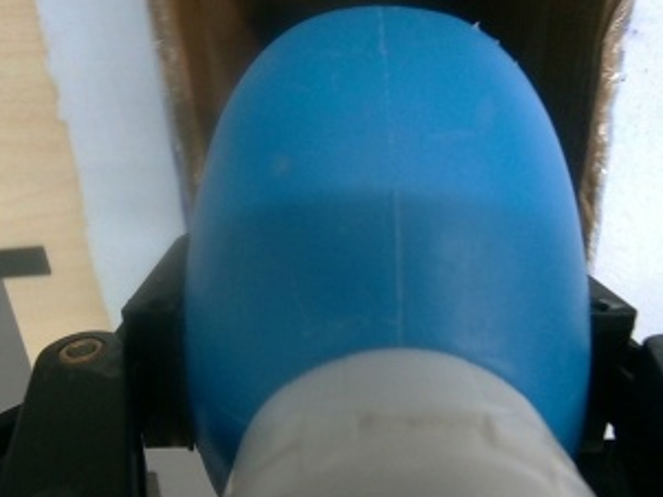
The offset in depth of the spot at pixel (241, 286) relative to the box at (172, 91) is -39 mm.
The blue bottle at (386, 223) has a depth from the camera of 63 mm.
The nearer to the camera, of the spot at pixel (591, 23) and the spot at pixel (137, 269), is the spot at pixel (591, 23).
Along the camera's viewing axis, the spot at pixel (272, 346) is 64 mm out.
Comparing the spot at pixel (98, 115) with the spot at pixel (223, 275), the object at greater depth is the spot at pixel (98, 115).
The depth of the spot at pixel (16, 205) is 303 mm.
